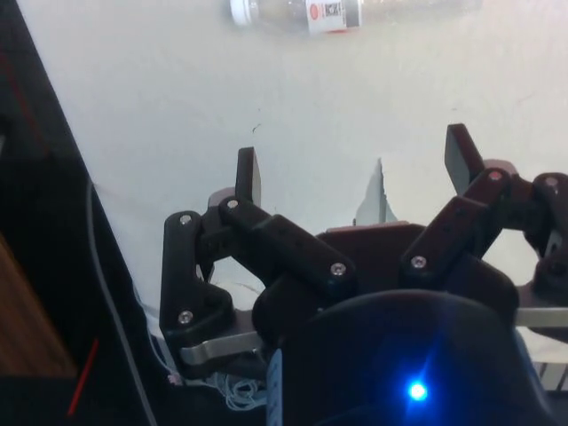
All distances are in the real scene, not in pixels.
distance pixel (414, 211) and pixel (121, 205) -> 0.393 m.
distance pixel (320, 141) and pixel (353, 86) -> 0.080 m.
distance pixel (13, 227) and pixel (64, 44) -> 1.020 m.
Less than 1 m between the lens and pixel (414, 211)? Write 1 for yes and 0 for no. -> 1
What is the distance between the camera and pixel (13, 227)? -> 1.459 m.
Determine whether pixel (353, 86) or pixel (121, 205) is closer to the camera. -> Pixel (353, 86).
